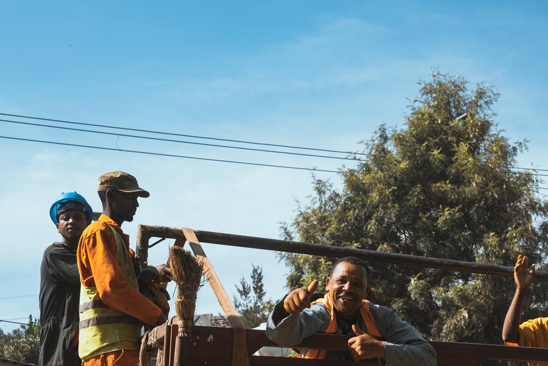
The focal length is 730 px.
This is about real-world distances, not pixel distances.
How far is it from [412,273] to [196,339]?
1477 centimetres

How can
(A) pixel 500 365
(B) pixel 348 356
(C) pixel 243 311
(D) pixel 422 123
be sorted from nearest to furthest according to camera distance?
(B) pixel 348 356
(A) pixel 500 365
(D) pixel 422 123
(C) pixel 243 311

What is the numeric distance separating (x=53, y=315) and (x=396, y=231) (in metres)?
14.5

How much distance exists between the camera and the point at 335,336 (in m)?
3.31

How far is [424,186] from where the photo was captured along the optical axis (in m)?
18.3

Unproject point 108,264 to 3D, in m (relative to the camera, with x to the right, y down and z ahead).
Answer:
(-0.79, 0.39, 3.52)

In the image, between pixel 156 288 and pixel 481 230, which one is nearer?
pixel 156 288

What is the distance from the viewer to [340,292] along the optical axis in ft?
11.6

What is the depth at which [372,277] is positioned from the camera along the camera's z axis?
16751 mm

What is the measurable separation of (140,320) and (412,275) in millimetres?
14272

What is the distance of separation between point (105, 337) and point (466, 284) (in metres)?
13.7

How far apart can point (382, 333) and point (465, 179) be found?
14954 millimetres

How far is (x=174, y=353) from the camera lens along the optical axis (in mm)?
3011

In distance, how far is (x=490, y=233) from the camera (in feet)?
55.1

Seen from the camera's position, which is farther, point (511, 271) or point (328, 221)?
point (328, 221)

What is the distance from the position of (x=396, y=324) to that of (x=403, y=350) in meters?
0.36

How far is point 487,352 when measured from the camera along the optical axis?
357 cm

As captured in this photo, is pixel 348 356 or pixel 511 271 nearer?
pixel 348 356

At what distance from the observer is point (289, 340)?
313 centimetres

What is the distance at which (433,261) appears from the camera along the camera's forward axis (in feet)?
15.7

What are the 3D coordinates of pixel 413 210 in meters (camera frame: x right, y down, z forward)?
(3.39, 0.68, 17.75)

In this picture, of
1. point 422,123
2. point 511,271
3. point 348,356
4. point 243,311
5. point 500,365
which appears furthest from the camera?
point 243,311

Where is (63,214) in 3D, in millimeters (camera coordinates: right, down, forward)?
(-1239, 191, 4396)
